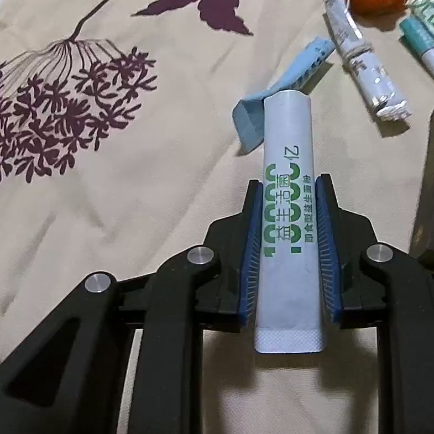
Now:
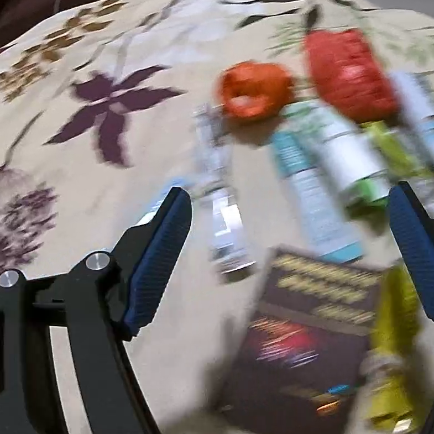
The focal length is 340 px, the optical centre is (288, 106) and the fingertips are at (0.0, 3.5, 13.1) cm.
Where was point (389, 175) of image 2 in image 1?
out of view
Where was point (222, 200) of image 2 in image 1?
[374, 60]
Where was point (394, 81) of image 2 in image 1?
out of view
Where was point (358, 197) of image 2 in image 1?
out of view
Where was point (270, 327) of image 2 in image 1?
out of view
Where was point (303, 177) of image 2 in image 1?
out of view
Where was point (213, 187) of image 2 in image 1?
[361, 50]
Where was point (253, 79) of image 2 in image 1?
out of view
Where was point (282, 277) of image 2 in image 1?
out of view
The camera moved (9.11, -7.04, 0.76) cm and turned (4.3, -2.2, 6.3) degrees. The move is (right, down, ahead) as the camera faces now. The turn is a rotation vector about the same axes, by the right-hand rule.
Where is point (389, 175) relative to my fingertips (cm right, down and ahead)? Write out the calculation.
Match in image 1: out of view, so can't triangulate
Depth ≈ 18.0 cm
Right of the camera ≈ 5.6 cm
Down from the camera ≈ 3.8 cm
Offset = (right, down, depth) - fingertips = (5.6, 3.8, 18.0) - (0.0, 3.5, 13.1) = (5.6, 0.3, 4.9) cm
Between the fingers? no
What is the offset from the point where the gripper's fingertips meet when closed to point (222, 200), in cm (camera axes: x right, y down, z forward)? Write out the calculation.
Match in image 1: (374, 60)
Lens distortion: small
With the camera's turn undone = (374, 60) rotated by (-4.3, 2.2, -6.3) degrees = (383, 76)
Disparity in x = 383 - 222 = 161 px
Pixels from centre = 383 - 288 = 95 px
Depth = (focal length · move right - pixels from centre · move ahead) / disparity = (340 · 9.11 - 95 · 0.76) / 161 = (3097.4 - 72.2) / 161 = 3025.2 / 161 = 18.8 cm
Right of the camera ≈ -3.8 cm
Down from the camera ≈ 5.4 cm
Offset = (right, down, depth) - fingertips = (-3.8, 5.4, 18.8) - (0.0, 3.5, 13.1) = (-3.8, 1.9, 5.7) cm
Between the fingers? no
